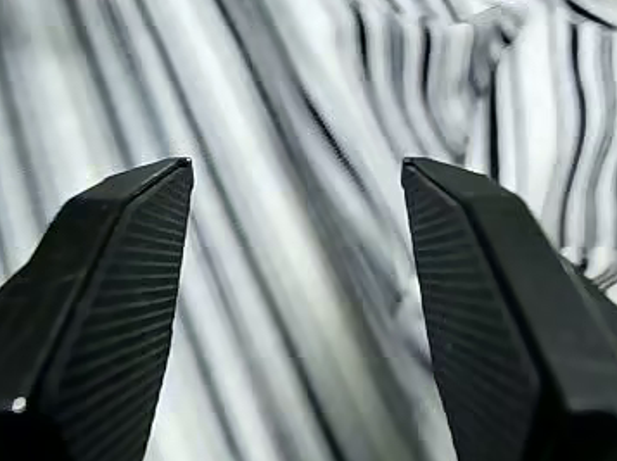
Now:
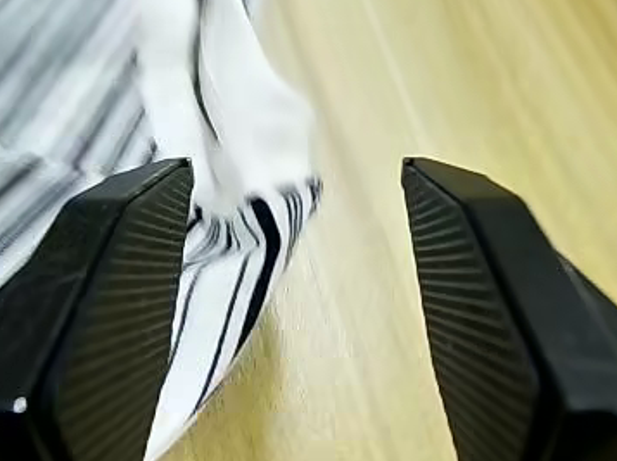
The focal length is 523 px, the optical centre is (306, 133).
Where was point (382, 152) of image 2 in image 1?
hidden
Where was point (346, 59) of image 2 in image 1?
hidden
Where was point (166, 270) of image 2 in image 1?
on the gripper
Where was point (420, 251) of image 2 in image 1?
on the gripper
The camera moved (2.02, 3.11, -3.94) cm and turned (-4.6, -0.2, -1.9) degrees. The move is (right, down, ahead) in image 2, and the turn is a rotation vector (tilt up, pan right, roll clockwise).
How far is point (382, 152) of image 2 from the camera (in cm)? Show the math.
In image 1: hidden, so can't triangulate
Depth by eye ≈ 16.8 cm
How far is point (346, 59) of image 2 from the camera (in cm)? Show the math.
In image 1: hidden, so can't triangulate
Depth by eye ≈ 18.3 cm
